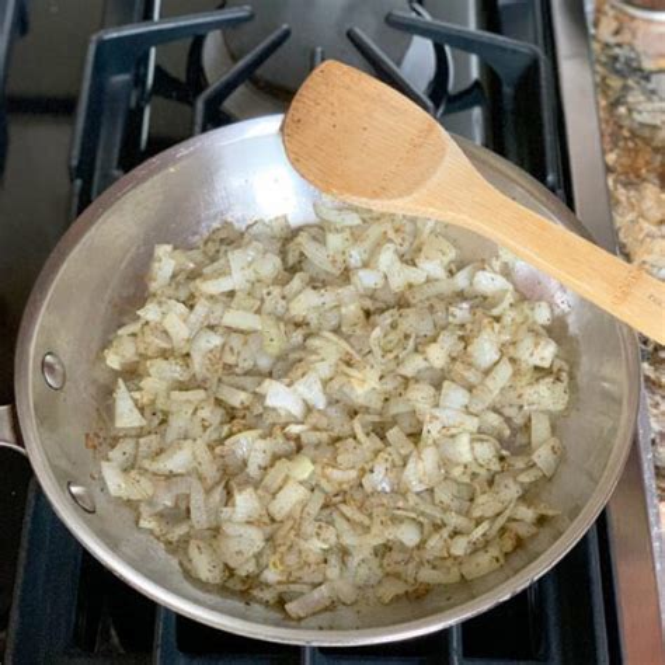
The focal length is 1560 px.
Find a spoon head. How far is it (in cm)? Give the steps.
Position in the image: (361, 136)
Edges: (291, 105), (435, 171)
Apparent size = √((435 - 291)² + (171 - 105)²) = 158 px
True size ≈ 6.9 cm
Distance from the camera = focal length · true size / apparent size = 1560 · 6.9 / 158 = 68.1 cm
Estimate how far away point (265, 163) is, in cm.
75.2
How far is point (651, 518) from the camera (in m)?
0.650
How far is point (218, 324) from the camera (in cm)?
71.8
